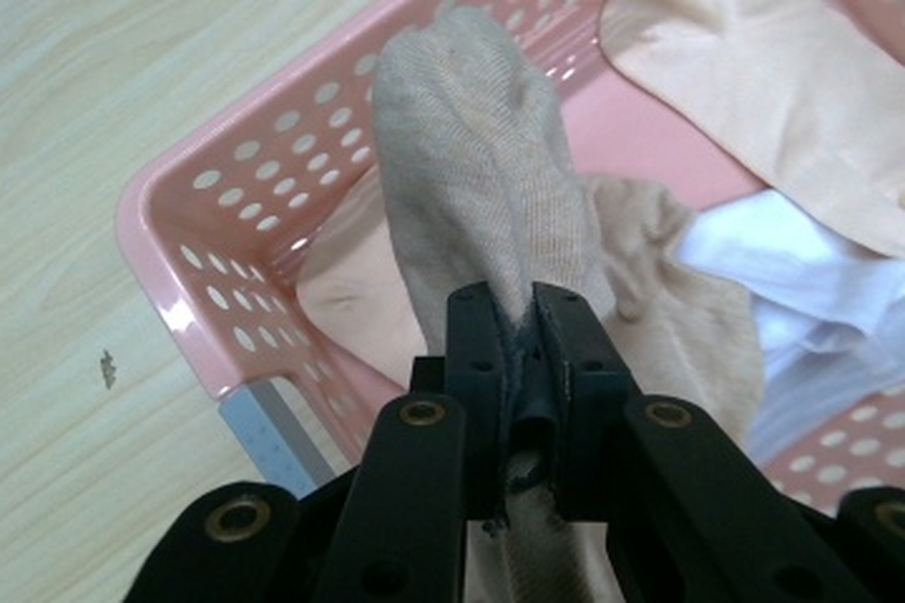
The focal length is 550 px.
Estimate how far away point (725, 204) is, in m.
0.227
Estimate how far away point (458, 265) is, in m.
0.116
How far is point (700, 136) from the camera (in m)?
0.233
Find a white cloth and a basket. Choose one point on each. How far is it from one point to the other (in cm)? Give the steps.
White cloth: at (855, 312), depth ≈ 18.3 cm
Basket: at (230, 202), depth ≈ 18.2 cm
Offset across the image ≈ 21.4 cm
Depth offset = 18.3 − 18.2 = 0.1 cm
Distance = √(offset across the image² + depth offset²) = √(21.4² + 0.1²) = 21.4 cm
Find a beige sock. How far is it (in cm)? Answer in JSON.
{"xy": [835, 126], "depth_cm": 22.7}
